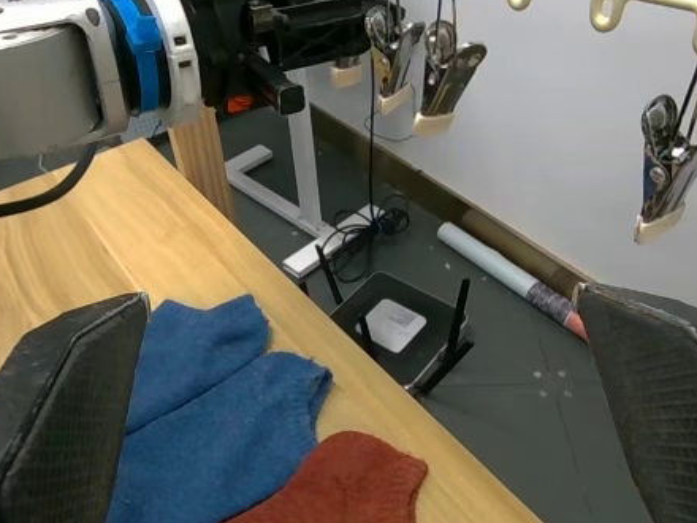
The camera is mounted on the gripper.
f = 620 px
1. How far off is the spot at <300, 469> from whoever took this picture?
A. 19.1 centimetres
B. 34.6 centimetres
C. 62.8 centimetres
B. 34.6 centimetres
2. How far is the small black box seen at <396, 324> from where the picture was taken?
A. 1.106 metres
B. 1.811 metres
A. 1.106 metres
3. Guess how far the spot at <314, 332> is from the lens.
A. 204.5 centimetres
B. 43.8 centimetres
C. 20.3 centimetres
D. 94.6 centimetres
B. 43.8 centimetres
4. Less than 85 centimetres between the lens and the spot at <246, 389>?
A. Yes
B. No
A. Yes
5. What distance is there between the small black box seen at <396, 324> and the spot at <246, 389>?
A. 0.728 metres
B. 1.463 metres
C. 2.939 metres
A. 0.728 metres
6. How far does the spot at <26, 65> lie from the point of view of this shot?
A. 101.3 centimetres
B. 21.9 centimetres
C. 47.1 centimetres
B. 21.9 centimetres
